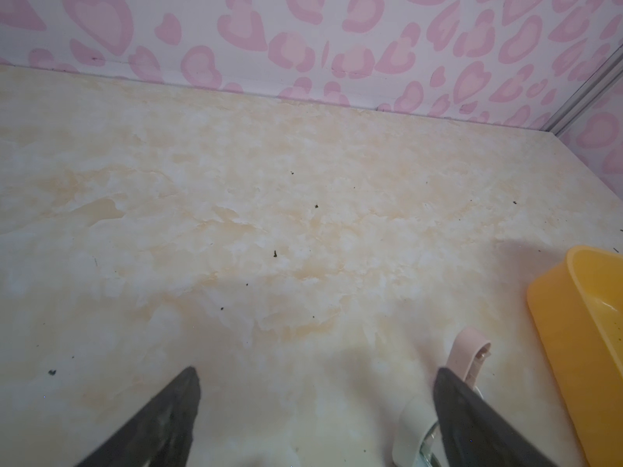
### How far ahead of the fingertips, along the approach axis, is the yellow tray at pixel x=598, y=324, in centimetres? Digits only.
10.2

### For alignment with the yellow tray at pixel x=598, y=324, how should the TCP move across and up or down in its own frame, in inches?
9.7 right / 3.0 down

